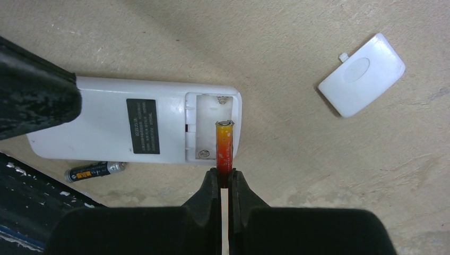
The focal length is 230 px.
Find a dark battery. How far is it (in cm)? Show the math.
Location: (103, 168)
Endpoints: (65, 177), (125, 163)
Size in the image = sqrt((125 - 65)^2 + (177 - 163)^2) = 62 px
True size ≈ 4.3 cm
Distance = focal length * true size / size in the image = 230 * 4.3 / 62 = 16.0 cm
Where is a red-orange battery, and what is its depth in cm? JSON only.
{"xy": [224, 126], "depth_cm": 13.3}
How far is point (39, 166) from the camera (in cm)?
16.9
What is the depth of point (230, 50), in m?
0.142
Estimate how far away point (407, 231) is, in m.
0.219
